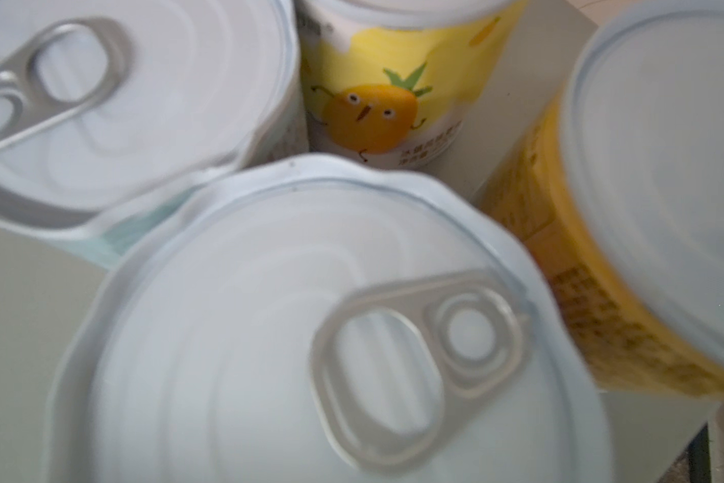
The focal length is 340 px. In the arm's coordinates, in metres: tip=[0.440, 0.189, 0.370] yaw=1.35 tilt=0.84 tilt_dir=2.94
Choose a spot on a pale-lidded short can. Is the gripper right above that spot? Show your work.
Pale-lidded short can: at (656, 192)
Going straight down, the gripper lands at: (328, 432)
Gap right in the picture ≈ 0.056 m
Gap up in the picture ≈ 0.039 m
Picture right, in the arm's axes = (cos(yaw), sin(yaw)) = (cos(1.35), sin(1.35)) = (0.219, 0.976)
Picture up, in the arm's axes = (-sin(yaw), cos(yaw)) = (-0.976, 0.219)
Move = gap right × picture right + gap up × picture up = 0.056 × (0.219, 0.976) + 0.039 × (-0.976, 0.219) = (-0.026, 0.063) m
Target = tip + move = (0.440, 0.189) + (-0.026, 0.063) = (0.414, 0.252) m
Distance to move = √((-0.026)² + 0.063²) = 0.068 m
Lined up (within 0.02 m)? 0.068 ≥ 0.02, so no
